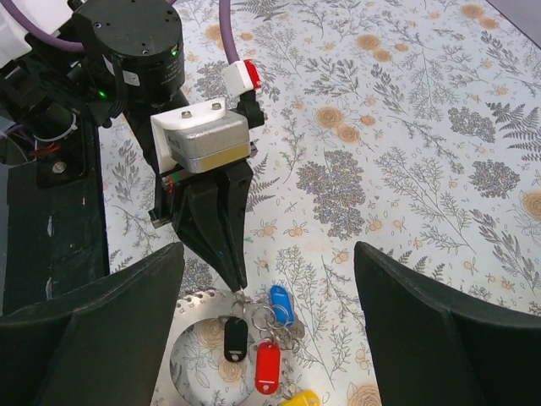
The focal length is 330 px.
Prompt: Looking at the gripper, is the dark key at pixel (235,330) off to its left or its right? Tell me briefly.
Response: Hmm, left.

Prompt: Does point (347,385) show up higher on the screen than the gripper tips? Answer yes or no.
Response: No.

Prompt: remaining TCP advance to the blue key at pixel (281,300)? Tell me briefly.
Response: Roughly 66 millimetres ahead of the tips.

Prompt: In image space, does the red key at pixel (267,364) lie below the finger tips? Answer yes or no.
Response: Yes.

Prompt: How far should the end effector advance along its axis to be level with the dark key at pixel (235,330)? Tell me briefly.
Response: 29 millimetres more.

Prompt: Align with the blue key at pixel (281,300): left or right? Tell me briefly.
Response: I'm going with right.

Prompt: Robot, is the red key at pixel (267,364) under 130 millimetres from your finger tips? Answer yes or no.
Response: No.

